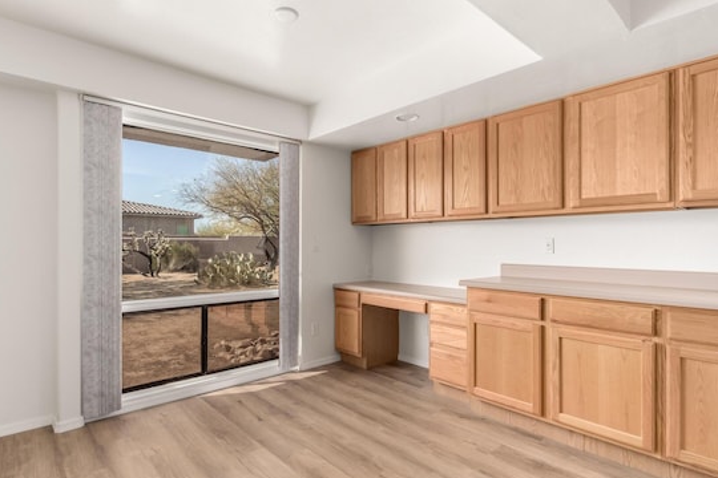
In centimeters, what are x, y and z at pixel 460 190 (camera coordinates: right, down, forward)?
(85, -40, 350)

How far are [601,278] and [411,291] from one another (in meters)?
1.48

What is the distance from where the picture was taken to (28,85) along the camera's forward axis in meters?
2.62

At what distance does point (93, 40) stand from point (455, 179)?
111 inches

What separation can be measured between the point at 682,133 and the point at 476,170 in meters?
1.31

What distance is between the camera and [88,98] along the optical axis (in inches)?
111

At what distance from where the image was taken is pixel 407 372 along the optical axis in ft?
13.2

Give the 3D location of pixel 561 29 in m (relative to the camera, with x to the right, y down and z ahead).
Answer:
(0.97, -1.01, 2.04)

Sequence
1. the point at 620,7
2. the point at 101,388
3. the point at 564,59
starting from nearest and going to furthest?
the point at 620,7 < the point at 564,59 < the point at 101,388

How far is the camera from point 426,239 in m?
4.21

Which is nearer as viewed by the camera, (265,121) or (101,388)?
(101,388)

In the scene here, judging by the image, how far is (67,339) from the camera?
2749mm

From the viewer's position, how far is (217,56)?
292 cm

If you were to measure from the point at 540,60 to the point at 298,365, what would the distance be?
325 cm

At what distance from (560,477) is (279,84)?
10.9ft

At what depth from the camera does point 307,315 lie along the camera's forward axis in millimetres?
4138

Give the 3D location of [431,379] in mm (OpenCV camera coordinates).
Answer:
(601, 1170, 3483)

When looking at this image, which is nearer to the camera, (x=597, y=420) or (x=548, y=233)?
(x=597, y=420)

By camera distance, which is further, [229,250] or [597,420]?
[229,250]

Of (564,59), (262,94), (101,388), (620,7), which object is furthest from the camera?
(262,94)

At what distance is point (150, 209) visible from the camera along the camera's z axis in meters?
3.31

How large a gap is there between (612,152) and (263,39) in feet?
7.63

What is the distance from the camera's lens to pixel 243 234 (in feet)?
12.7
